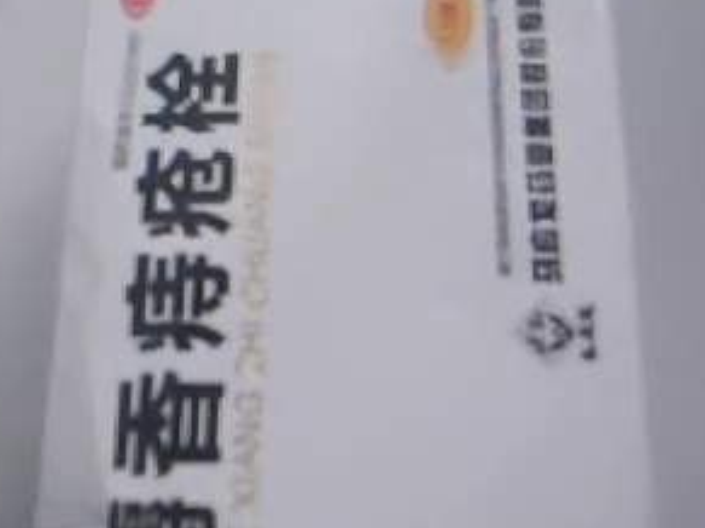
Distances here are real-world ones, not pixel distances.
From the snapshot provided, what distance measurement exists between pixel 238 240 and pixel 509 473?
36 millimetres

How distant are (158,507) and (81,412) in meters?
0.012

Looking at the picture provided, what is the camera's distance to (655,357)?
0.150 meters

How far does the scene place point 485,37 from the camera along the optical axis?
131mm

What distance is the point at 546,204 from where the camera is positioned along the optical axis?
0.123 m

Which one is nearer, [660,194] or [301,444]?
[301,444]

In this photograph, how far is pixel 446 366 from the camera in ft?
0.383

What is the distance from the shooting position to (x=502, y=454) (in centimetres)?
11.3

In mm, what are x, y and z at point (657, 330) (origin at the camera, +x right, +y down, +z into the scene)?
(39, 8, 151)

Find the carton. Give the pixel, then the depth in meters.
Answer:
[345,364], 0.117 meters

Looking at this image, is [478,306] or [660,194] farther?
[660,194]

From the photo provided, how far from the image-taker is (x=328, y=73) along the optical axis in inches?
5.13

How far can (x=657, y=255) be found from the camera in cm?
15.5

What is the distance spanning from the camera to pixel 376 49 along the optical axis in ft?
0.430

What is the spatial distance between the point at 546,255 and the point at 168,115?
0.043 meters

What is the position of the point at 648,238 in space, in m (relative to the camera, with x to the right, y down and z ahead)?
(0.039, -0.003, 0.155)

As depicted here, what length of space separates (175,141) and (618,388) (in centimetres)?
5.3
